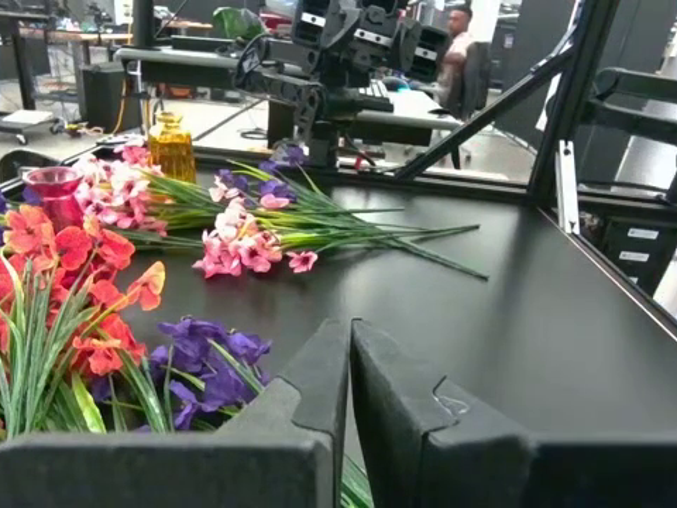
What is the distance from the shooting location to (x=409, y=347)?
37.0 centimetres

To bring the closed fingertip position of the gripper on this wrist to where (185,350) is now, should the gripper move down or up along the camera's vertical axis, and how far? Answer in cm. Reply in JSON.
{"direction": "down", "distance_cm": 4.0}

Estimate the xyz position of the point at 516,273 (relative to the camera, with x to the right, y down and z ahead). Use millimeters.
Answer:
(195, 21, 516)

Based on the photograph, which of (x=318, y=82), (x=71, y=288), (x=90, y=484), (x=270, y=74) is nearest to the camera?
(x=90, y=484)

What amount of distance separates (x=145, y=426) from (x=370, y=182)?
57.1cm

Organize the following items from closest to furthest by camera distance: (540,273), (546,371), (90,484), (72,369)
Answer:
1. (90,484)
2. (72,369)
3. (546,371)
4. (540,273)

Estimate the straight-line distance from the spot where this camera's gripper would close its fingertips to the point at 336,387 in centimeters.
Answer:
4.0

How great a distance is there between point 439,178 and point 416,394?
2.431 ft

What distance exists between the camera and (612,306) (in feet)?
1.558

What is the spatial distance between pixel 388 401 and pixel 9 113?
5008 millimetres

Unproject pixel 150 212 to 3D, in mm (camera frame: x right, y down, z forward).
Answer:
(-199, -44, 470)

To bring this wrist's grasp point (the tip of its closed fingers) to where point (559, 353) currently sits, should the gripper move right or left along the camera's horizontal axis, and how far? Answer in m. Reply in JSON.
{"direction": "right", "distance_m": 0.179}

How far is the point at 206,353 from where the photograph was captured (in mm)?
274

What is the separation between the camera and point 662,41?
137.66 inches

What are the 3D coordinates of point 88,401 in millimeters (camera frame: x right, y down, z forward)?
(-135, 79, 235)

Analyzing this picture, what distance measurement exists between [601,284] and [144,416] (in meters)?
0.479

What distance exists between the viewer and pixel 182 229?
1.668 feet

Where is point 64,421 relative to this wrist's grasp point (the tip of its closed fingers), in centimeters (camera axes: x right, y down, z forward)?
(-14.7, 6.8, 11.9)

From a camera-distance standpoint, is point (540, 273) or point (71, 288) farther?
point (540, 273)

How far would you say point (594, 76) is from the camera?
2.206 feet

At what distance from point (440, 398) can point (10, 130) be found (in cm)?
462.8

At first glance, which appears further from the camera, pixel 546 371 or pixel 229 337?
pixel 546 371

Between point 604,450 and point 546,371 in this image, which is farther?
point 546,371

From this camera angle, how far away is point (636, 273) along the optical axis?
0.794m

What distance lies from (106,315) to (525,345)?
32.8 cm

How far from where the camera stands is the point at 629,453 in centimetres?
3.6

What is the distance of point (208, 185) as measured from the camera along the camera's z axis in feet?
2.185
